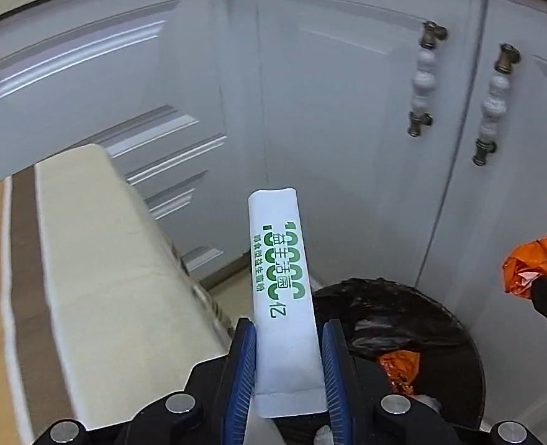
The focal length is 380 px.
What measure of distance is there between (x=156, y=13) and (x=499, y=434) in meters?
0.579

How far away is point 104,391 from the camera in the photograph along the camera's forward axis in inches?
6.55

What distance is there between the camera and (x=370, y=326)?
51.1cm

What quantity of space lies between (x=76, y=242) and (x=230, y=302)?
2.214 feet

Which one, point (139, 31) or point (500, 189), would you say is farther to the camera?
point (139, 31)

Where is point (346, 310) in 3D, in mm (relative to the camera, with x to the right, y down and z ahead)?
(97, 118, 500)

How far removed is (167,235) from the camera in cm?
71.4

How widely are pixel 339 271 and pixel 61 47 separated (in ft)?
1.838

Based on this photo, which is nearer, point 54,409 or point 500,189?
point 54,409

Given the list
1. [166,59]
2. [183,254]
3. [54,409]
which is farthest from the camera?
[183,254]

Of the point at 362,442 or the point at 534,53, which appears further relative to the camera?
the point at 534,53

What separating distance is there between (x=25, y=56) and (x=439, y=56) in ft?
1.593

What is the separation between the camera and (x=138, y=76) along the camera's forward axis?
1.682 ft

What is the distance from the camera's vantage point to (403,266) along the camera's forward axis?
50.3 centimetres

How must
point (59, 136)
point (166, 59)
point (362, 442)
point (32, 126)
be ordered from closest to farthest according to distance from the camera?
point (362, 442), point (32, 126), point (59, 136), point (166, 59)

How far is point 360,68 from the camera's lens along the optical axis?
1.331 feet

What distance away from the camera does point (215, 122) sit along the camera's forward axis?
0.650 meters

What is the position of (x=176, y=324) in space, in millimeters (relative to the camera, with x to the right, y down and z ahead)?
(-53, 55, 199)

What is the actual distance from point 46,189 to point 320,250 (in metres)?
0.475

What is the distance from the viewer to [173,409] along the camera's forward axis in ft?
0.242

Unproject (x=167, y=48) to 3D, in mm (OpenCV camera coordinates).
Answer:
(-159, -261, 517)

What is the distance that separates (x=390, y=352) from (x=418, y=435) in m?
0.443

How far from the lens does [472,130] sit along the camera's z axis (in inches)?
12.95
